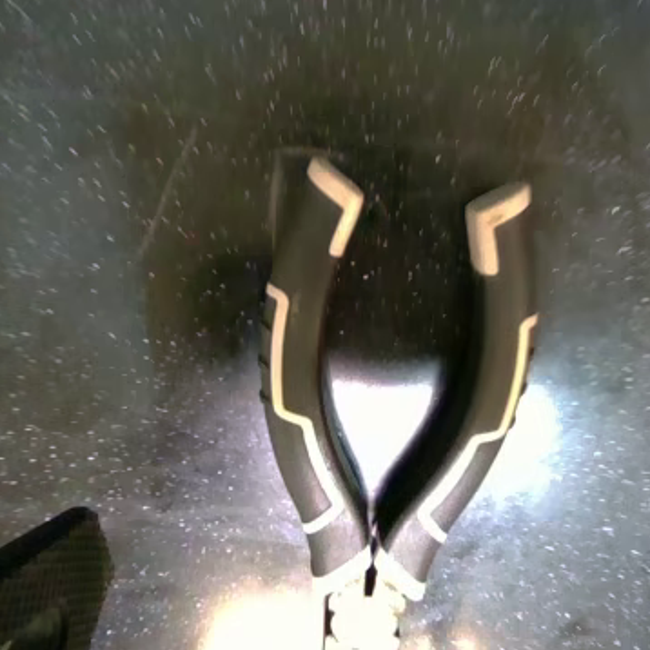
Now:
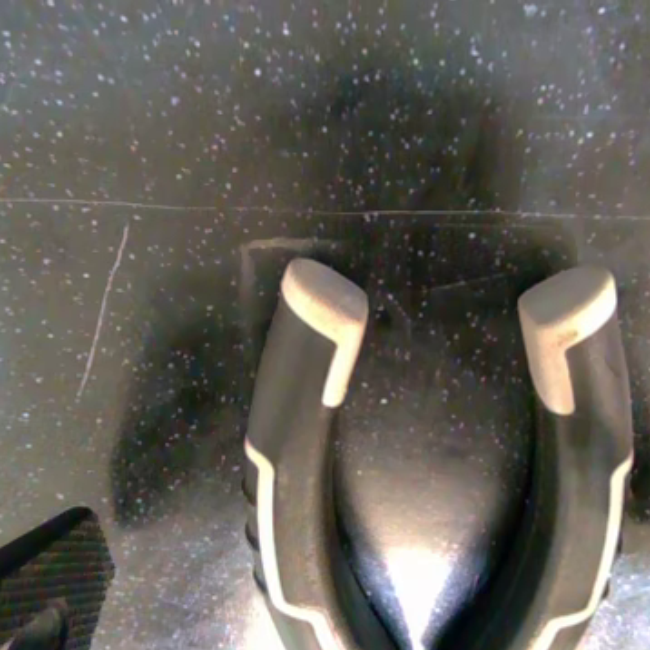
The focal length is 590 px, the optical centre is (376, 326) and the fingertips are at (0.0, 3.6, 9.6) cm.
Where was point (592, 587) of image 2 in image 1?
[504, 413]
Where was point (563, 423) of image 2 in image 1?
[490, 286]
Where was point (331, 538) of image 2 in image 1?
[321, 368]
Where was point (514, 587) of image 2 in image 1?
[448, 422]
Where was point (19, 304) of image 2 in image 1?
[105, 177]
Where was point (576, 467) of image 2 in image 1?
[497, 318]
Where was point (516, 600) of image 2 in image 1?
[449, 430]
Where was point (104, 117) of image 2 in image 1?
[189, 46]
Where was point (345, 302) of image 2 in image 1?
[350, 186]
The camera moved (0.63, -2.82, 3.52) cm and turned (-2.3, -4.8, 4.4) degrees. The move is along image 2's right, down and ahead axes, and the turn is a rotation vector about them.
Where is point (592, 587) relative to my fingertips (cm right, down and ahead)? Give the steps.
In image 1: (504, 413)
Lens distortion: small
Corrected for the turn = (504, 413) rotated by (2.3, 4.8, -4.4) degrees = (562, 378)
Disparity in y = 378 − 587 = -209 px
Pixels from centre = 378 − 326 = 52 px
Depth = (focal length × move down − pixels from centre × move ahead) ÷ disparity = (590 × (-2.82) − 52 × 3.52) ÷ (-209) = (-1663.8 − 183.04) ÷ (-209) = -1846.84 ÷ (-209) = 8.8 cm
Right of the camera = (x − centre x) × depth ÷ focal length = (592 − 376) × 8.8 ÷ 590 = 3.2 cm
Down from the camera = (y − centre y) × depth ÷ focal length = (587 − 326) × 8.8 ÷ 590 = 3.9 cm
From the fingertips = (right, down, depth) − fingertips = (3.2, 3.9, 8.8) − (0.0, 3.6, 9.6) = (3.2, 0.3, -0.8) cm
Between the fingers? maybe
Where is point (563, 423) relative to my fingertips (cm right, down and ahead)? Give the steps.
In image 1: (490, 286)
Lens distortion: small
Corrected for the turn = (490, 286) rotated by (2.3, 4.8, -4.4) degrees = (538, 250)
Disparity in y = 250 − 423 = -173 px
Pixels from centre = 250 − 326 = -76 px
Depth = (focal length × move down − pixels from centre × move ahead) ÷ disparity = (590 × (-2.82) − (-76) × 3.52) ÷ (-173) = (-1663.8 − (-267.52)) ÷ (-173) = -1396.28 ÷ (-173) = 8.1 cm
Right of the camera = (x − centre x) × depth ÷ focal length = (563 − 376) × 8.1 ÷ 590 = 2.6 cm
Down from the camera = (y − centre y) × depth ÷ focal length = (423 − 326) × 8.1 ÷ 590 = 1.3 cm
From the fingertips = (right, down, depth) − fingertips = (2.6, 1.3, 8.1) − (0.0, 3.6, 9.6) = (2.6, -2.3, -1.5) cm
Between the fingers? no
